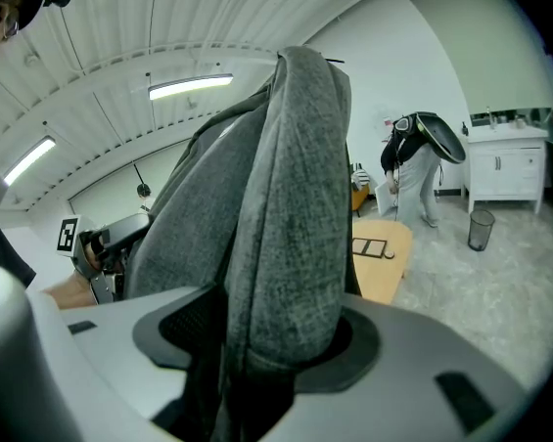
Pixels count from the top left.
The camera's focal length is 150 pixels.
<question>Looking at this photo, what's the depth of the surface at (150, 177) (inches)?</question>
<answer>Around 87.3 inches</answer>
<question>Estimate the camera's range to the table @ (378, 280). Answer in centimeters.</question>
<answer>Around 58.3 centimeters</answer>
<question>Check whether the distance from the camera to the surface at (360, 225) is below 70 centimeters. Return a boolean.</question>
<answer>False</answer>
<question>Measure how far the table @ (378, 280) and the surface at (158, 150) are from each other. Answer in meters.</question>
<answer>Around 3.518 meters</answer>
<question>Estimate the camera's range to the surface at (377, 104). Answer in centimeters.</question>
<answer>Around 135.9 centimeters</answer>
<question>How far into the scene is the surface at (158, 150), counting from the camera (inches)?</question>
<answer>Around 84.3 inches</answer>
